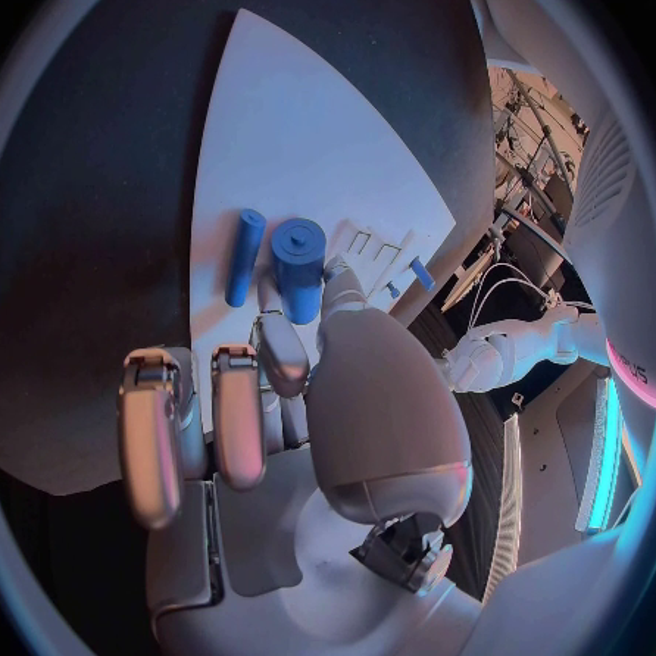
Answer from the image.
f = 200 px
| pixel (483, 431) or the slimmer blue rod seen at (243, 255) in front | the slimmer blue rod seen at (243, 255) |
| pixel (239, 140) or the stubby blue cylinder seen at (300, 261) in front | pixel (239, 140) |
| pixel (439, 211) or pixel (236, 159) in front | pixel (236, 159) |
